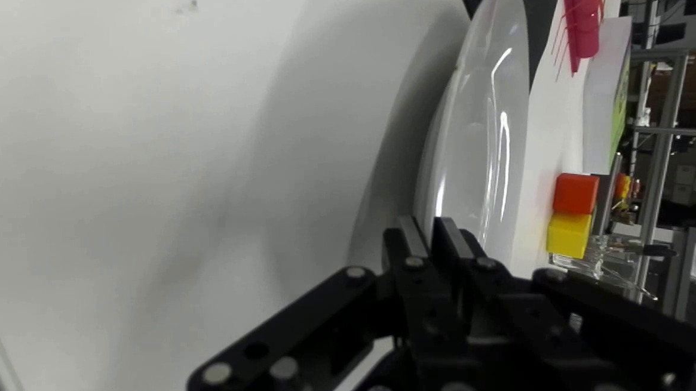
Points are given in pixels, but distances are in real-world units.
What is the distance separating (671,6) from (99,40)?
4019 mm

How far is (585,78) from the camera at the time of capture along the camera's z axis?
0.68 meters

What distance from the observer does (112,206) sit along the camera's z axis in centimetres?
9.9

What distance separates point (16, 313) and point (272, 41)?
0.10m

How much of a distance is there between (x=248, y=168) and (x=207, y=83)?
0.096 feet

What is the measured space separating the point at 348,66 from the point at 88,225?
0.353ft

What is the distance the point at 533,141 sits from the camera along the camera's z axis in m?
0.44

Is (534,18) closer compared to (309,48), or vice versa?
(309,48)

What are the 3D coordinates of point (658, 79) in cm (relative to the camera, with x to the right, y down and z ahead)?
(277.0, -103.5, 365.7)

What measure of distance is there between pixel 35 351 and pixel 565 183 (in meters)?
0.65

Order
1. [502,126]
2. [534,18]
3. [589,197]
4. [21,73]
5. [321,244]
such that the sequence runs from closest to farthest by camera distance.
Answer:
[21,73], [321,244], [502,126], [534,18], [589,197]

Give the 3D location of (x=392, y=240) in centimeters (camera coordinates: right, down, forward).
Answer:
(1.7, 1.7, 15.3)

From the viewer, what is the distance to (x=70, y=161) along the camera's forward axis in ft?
0.29

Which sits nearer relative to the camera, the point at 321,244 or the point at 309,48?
the point at 309,48

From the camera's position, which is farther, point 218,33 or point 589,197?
point 589,197

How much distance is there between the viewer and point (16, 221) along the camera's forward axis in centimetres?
8.4

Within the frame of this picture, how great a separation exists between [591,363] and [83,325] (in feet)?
0.37

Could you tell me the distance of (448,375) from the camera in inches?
2.92

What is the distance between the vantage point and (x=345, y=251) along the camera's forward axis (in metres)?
0.18

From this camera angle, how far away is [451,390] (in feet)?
0.23

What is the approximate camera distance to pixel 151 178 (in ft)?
0.35

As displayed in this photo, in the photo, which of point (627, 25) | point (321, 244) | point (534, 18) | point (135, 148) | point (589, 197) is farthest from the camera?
point (627, 25)

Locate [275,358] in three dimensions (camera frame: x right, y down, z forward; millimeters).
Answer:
(-15, 34, 86)
